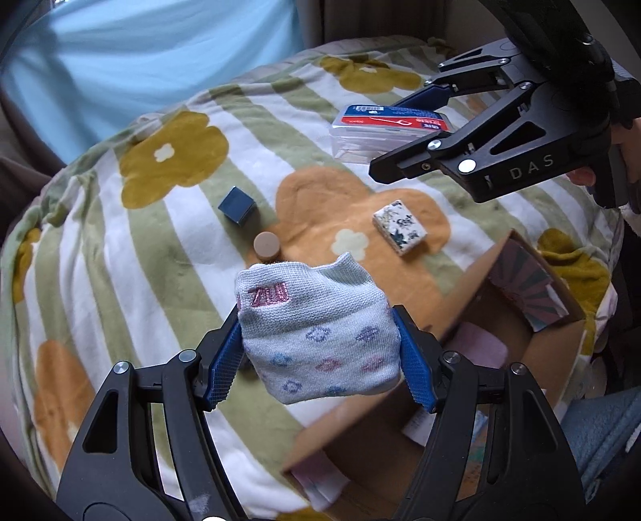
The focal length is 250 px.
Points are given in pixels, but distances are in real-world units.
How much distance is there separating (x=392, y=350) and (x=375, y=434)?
0.212m

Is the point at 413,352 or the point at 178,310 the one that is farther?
the point at 178,310

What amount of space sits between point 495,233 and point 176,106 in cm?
73.4

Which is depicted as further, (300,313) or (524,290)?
(524,290)

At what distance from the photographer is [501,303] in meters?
0.274

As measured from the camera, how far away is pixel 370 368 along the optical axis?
3.57 inches

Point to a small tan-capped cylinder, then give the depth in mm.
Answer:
(267, 245), 312 mm

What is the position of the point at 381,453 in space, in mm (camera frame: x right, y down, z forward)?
(69, 234, 206)

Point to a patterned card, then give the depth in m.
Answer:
[529, 289], 0.231 m

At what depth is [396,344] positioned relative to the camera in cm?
9.4

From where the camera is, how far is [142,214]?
33.8cm

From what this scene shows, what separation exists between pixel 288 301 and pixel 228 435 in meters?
0.252

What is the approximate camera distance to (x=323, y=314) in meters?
0.097

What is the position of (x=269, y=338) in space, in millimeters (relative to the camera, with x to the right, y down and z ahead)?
(-21, 36, 94)

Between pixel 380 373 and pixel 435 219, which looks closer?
pixel 380 373

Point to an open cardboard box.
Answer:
(473, 281)

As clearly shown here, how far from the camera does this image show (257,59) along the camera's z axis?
2.274 ft

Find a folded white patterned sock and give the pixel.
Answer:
[317, 337]

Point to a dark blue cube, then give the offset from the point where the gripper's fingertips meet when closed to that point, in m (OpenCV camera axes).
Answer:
(237, 209), offset (-0.109, -0.088, 0.181)

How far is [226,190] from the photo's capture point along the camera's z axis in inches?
14.23

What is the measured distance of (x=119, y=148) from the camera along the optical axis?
1.367ft

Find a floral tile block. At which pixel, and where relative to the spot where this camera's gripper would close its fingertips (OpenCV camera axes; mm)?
(400, 227), offset (99, -62, 167)

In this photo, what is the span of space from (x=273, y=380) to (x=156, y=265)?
30.7 centimetres
